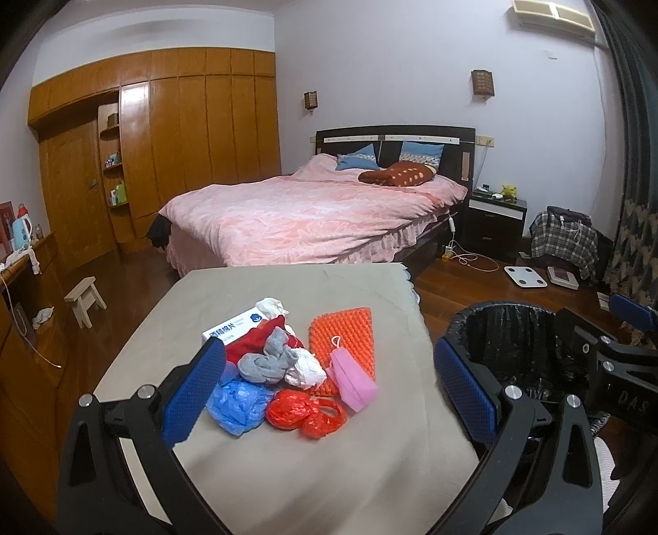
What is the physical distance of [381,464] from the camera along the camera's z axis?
8.08 inches

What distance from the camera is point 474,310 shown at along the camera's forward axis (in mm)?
397

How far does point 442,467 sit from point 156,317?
578 millimetres

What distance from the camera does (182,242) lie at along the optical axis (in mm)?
1281

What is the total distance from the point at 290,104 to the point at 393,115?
171.4 cm

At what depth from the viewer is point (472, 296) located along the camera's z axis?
131.4 centimetres

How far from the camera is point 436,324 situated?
1.148 metres

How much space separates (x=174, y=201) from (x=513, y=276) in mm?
2450

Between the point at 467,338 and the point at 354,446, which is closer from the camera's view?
the point at 354,446

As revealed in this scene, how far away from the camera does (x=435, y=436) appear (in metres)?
0.226

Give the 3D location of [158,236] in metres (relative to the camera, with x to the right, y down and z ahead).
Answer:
(-1.295, -0.252, 1.568)

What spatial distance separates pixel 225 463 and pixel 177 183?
3.296 metres

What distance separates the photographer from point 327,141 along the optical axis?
9.411 feet

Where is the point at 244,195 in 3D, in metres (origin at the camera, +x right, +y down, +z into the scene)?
(-0.584, -0.499, 1.581)

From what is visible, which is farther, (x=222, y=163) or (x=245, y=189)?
(x=222, y=163)

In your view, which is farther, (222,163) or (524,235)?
(222,163)

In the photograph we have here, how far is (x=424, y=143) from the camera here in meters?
2.043

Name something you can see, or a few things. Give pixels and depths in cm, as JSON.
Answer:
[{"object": "orange bumpy mat", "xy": [344, 340], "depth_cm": 36.6}, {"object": "crumpled blue plastic bag", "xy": [239, 405], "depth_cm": 23.9}, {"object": "white printed box", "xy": [232, 328], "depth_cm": 31.4}, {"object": "red plastic bag", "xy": [304, 414], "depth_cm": 24.2}, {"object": "beige cloth-covered table", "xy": [288, 473], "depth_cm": 19.9}, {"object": "pink face mask", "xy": [354, 381], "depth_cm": 27.6}]
